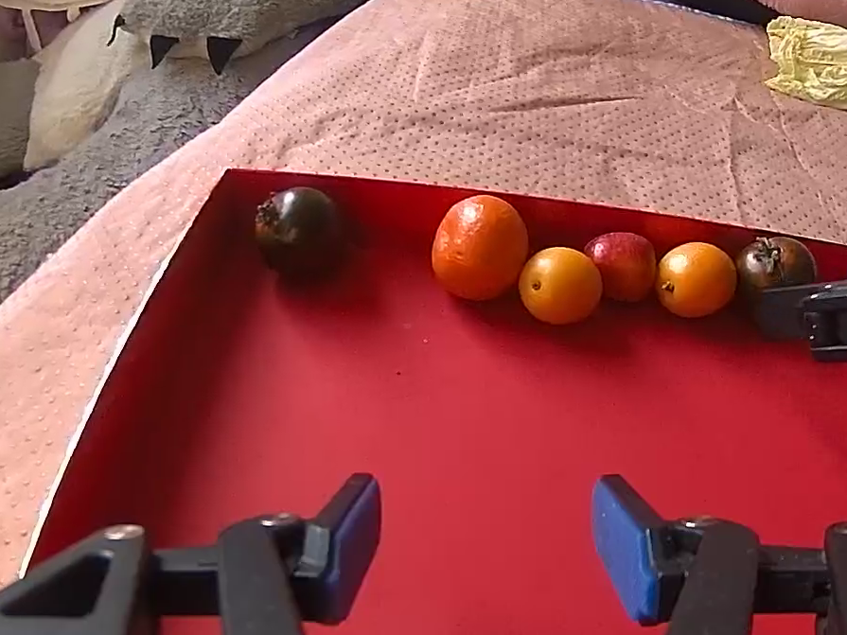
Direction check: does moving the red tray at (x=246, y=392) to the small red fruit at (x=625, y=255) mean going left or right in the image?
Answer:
right
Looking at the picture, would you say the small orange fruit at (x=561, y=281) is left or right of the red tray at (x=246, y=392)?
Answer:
right
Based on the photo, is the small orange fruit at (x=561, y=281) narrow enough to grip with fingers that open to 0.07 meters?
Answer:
yes
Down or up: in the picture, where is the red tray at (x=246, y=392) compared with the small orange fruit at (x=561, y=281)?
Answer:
down
